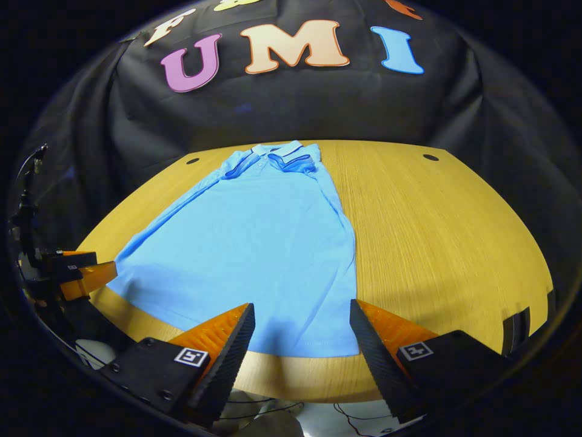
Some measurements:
Relative to the camera, the point at (187, 139) sits at a depth of six hundred ninety-five millimetres.
The distance from the camera to the point at (239, 166) exceeds that to the point at (209, 304) by two hundred seventy-six millimetres.
The depth of the point at (273, 212) is three hundred twenty-two millimetres.
Seen from the camera, the point at (248, 170) lies at a depth of four hundred seventy-eight millimetres.
Looking through the camera, the point at (268, 203) is about three hundred forty-six millimetres away.
Seen from the camera, the point at (364, 165) lies at a depth of four hundred thirty-eight millimetres.
